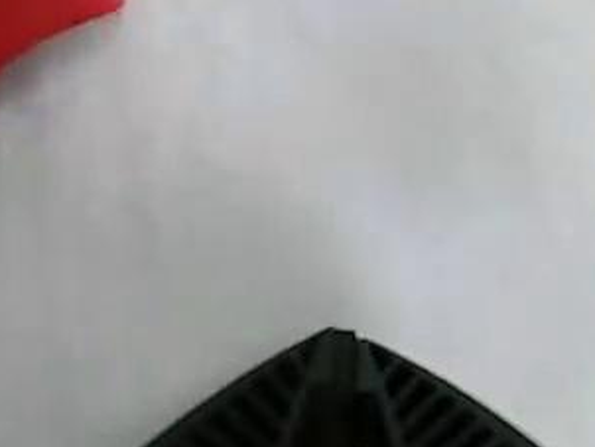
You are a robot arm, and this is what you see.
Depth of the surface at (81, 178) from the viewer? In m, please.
About 0.133 m from the camera.
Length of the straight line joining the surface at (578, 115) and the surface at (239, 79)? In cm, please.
Looks like 4.7 cm.
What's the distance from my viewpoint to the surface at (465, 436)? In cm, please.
Roughly 10.4 cm.
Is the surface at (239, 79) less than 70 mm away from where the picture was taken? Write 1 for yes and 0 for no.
0
